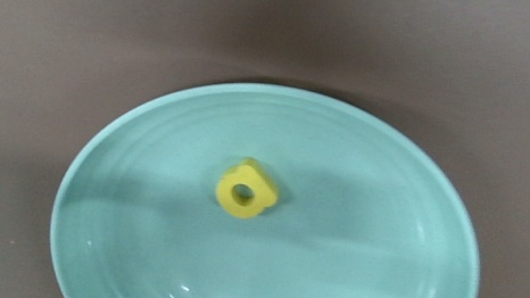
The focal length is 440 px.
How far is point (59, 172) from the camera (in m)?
0.226
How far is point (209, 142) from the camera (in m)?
0.200
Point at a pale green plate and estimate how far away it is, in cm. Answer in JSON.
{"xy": [135, 267], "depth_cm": 23.6}
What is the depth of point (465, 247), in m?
0.184
